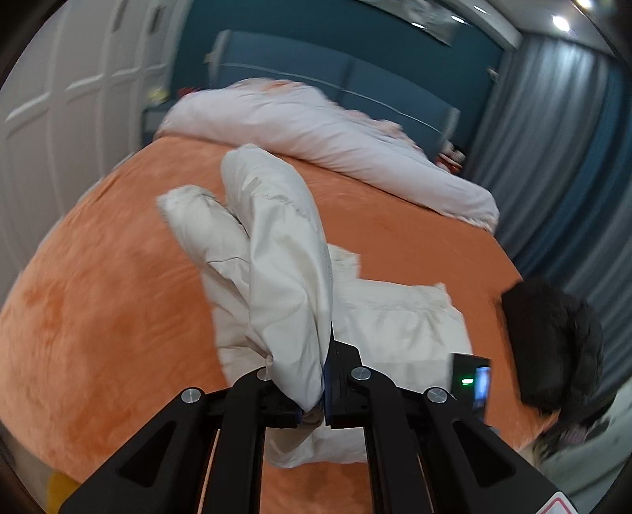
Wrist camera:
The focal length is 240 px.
So how far away from us is the spot at (130, 361) in this picture, in m?
Answer: Maybe 0.245 m.
Which one is closer to the lens, the spot at (164, 86) or the spot at (367, 167), in this image?
Answer: The spot at (367, 167) is closer to the camera.
Looking at this photo, what's the depth of the spot at (173, 271), in m?
Answer: I'd estimate 0.380 m.
